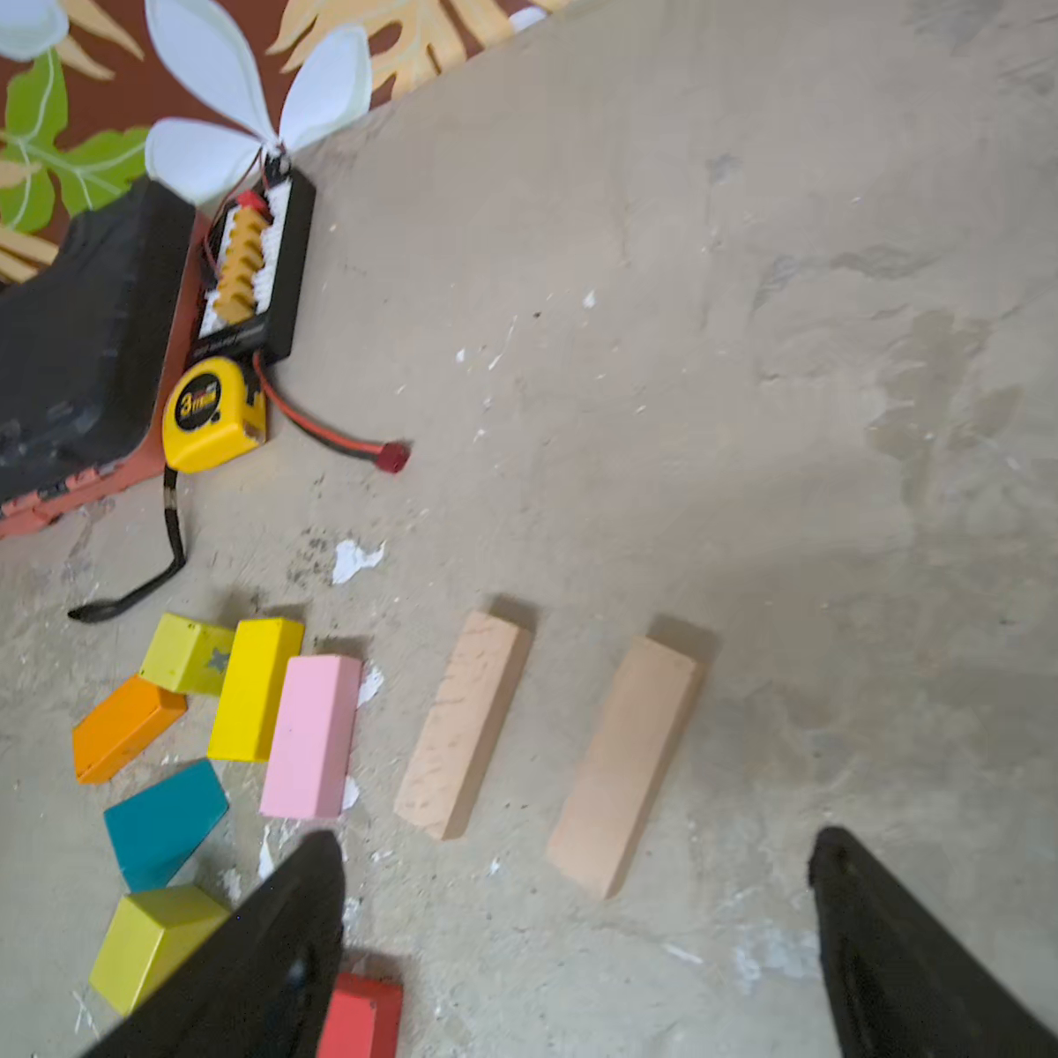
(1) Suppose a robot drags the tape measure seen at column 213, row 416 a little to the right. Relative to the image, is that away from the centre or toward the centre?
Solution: toward the centre
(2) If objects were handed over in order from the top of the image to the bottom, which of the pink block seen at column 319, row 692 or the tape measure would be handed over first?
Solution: the tape measure
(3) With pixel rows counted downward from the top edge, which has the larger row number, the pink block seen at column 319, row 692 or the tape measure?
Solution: the pink block
